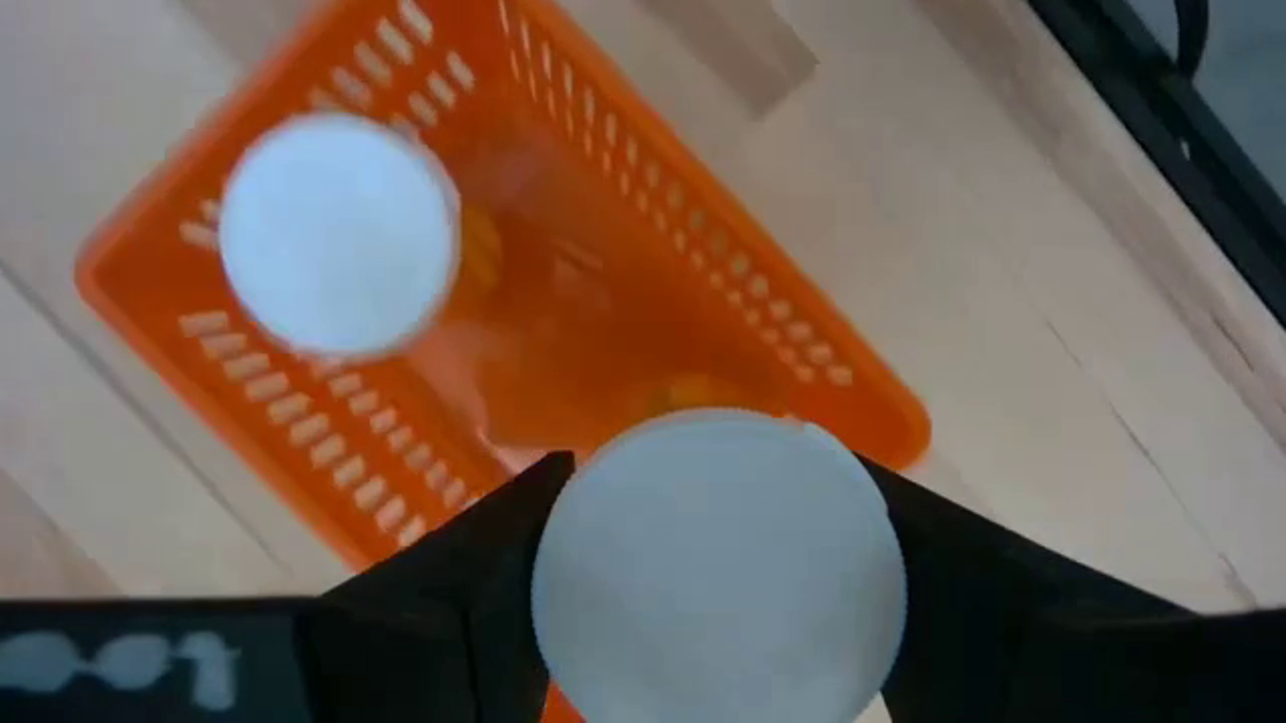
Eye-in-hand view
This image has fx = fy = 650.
<question>Exceeds 10 cm in width: the white cap at 342,203? Write 1 for yes and 0 for no.</question>
<answer>0</answer>
<question>Which is further into the scene, the white cap at 342,203 or the orange basket at 631,312?</question>
<answer>orange basket</answer>
